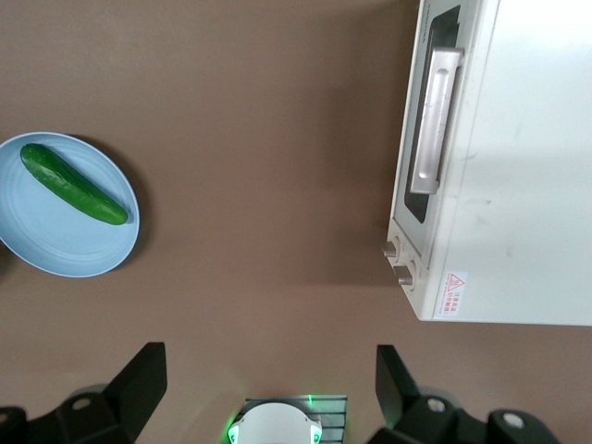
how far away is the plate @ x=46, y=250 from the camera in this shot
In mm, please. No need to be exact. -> 561 mm.
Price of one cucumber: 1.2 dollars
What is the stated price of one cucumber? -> 1.2 dollars
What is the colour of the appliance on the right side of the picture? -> The appliance is white.
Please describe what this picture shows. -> The picture shows a brown surface holding a cucumber on a round plate and a white oven-like appliance with a handle and knobs, with dark gripper fingers at the bottom edge.
